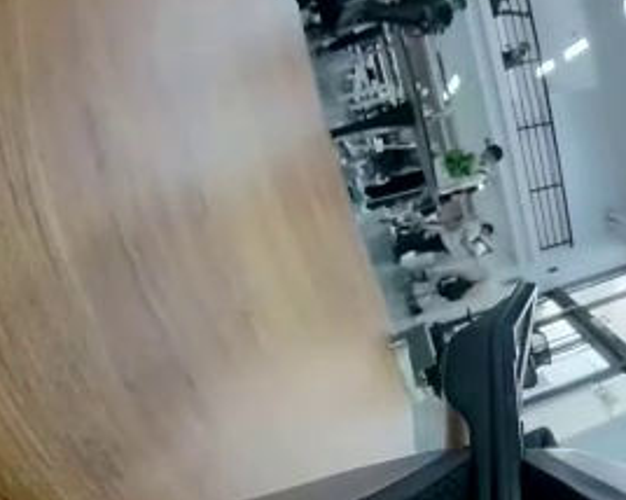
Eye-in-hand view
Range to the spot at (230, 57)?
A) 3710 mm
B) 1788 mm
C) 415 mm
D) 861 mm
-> C
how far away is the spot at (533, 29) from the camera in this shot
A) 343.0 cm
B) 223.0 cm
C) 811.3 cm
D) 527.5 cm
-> D
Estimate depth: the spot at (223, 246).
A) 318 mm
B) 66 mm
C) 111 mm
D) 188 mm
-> A
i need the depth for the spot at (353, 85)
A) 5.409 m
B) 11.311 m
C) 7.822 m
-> A
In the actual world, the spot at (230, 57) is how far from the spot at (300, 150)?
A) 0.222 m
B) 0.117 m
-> A
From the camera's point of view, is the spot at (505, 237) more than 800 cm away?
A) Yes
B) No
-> B
